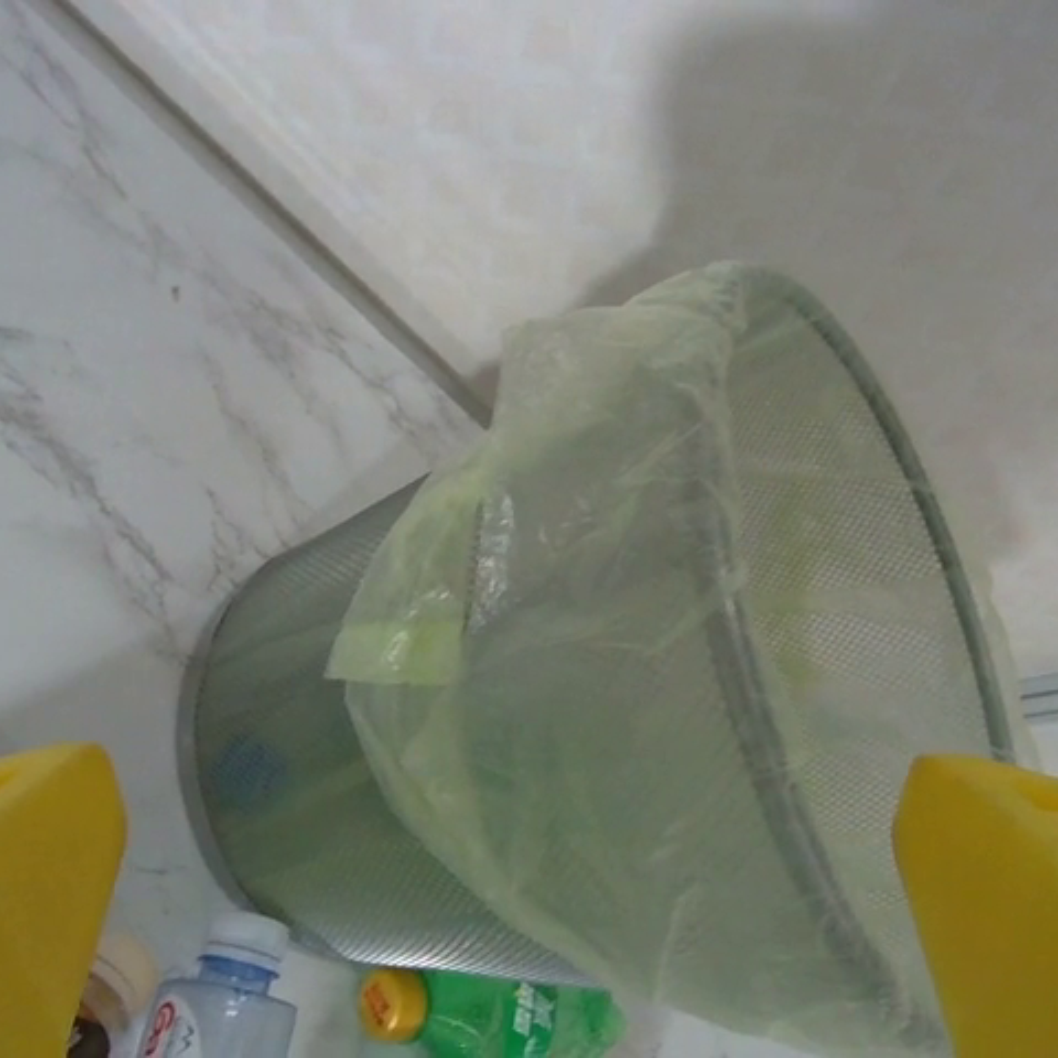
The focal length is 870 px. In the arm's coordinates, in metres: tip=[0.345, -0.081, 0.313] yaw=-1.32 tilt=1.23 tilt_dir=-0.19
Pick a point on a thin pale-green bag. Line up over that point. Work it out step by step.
Thin pale-green bag: at (525, 554)
Going straight down, the gripper lands: left of the picture
Gap right in the picture ≈ 0.075 m
Gap up in the picture ≈ 0.079 m
Picture right, in the arm's axes = (cos(yaw), sin(yaw)) = (cos(-1.32), sin(-1.32)) = (0.248, -0.969)
Picture up, in the arm's axes = (-sin(yaw), cos(yaw)) = (0.969, 0.248)
Move = gap right * picture right + gap up * picture up = 0.075 * (0.248, -0.969) + 0.079 * (0.969, 0.248) = (0.095, -0.053) m
New position = tip + move = (0.345, -0.081) + (0.095, -0.053) = (0.440, -0.134) m
Distance to move = sqrt(0.095^2 + (-0.053)^2) = 0.109 m
Lined up already (within 0.02 m)? 0.109 >= 0.02, so no
